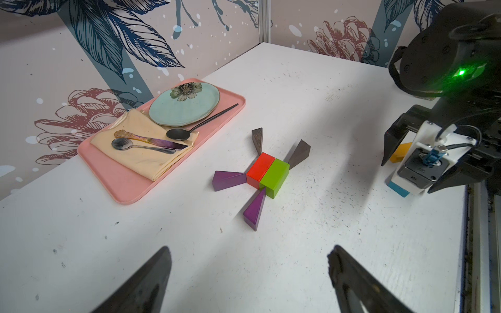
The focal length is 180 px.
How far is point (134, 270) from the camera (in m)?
0.265
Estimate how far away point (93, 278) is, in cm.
26.4
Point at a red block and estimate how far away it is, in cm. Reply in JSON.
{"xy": [261, 165], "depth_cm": 33.1}
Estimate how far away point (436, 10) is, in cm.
48.1
